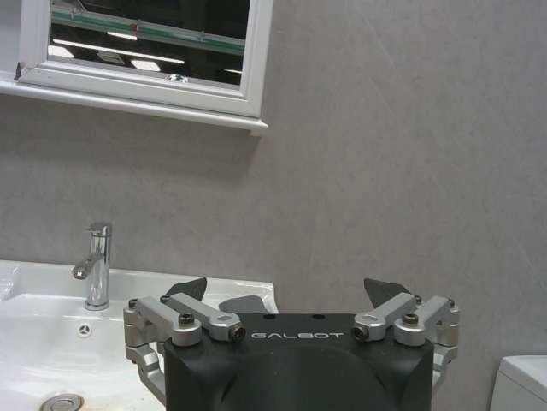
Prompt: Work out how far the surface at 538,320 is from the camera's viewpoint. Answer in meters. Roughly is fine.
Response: 0.98 meters

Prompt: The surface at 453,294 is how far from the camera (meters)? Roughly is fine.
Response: 0.93 meters

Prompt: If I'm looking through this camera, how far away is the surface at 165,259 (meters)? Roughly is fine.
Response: 0.83 meters

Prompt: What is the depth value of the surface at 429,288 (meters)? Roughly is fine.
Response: 0.93 meters

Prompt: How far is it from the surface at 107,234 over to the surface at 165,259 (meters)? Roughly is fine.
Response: 0.16 meters

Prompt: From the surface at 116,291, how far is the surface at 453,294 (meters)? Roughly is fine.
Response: 0.89 meters

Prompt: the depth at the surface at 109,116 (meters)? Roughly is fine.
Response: 0.78 meters

